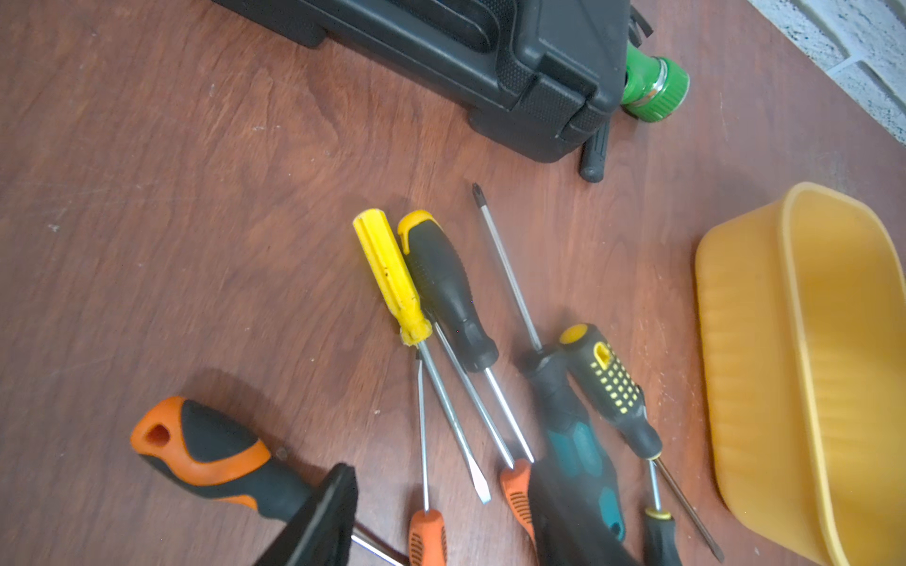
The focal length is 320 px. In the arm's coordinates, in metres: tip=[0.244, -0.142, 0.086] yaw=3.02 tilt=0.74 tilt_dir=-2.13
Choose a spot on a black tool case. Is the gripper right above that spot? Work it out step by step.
Black tool case: pixel (526, 60)
Going straight down, the gripper lands at: (392, 419)
Offset right in the image ≈ 0.048 m
Offset up in the image ≈ 0.166 m
Image right, in the arm's axes = (cos(yaw), sin(yaw)) = (cos(3.02), sin(3.02)) = (-0.993, 0.121)
Image up, in the arm's axes = (-sin(yaw), cos(yaw)) = (-0.121, -0.993)
Move = offset right × image right + offset up × image up = 0.048 × (-0.993, 0.121) + 0.166 × (-0.121, -0.993) = (-0.068, -0.159) m
New position = tip + move = (0.244, -0.142) + (-0.068, -0.159) = (0.176, -0.301) m
Distance to move = √((-0.068)² + (-0.159)²) = 0.173 m
Lined up (within 0.02 m)? 0.173 ≥ 0.02, so no
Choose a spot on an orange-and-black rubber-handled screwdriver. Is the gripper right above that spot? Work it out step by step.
Orange-and-black rubber-handled screwdriver: pixel (212, 456)
Going straight down, the gripper lands at: (392, 419)
Offset right in the image ≈ -0.074 m
Offset up in the image ≈ -0.003 m
Image right, in the arm's axes = (cos(yaw), sin(yaw)) = (cos(3.02), sin(3.02)) = (-0.993, 0.121)
Image up, in the arm's axes = (-sin(yaw), cos(yaw)) = (-0.121, -0.993)
Move = offset right × image right + offset up × image up = -0.074 × (-0.993, 0.121) + (-0.003) × (-0.121, -0.993) = (0.074, -0.006) m
New position = tip + move = (0.244, -0.142) + (0.074, -0.006) = (0.318, -0.148) m
Distance to move = √(0.074² + (-0.006)²) = 0.074 m
Lined up (within 0.02 m)? 0.074 ≥ 0.02, so no
